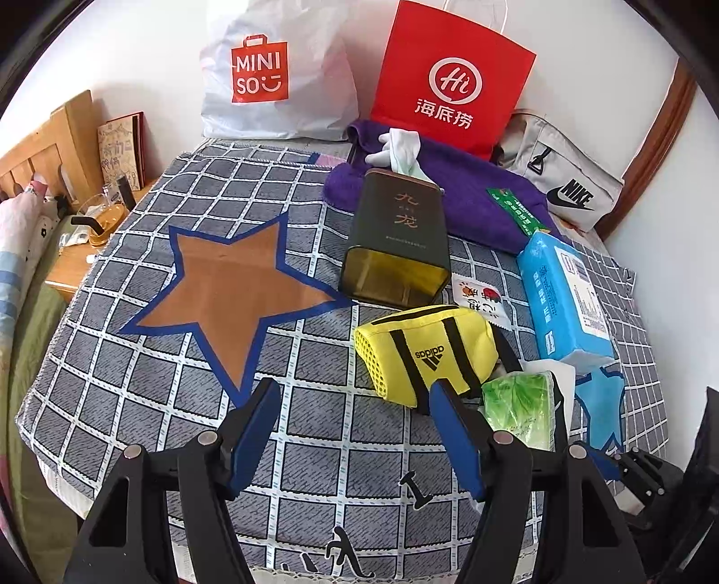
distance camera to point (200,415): 15.9 cm
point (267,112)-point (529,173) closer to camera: Point (267,112)
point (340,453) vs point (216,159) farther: Point (216,159)
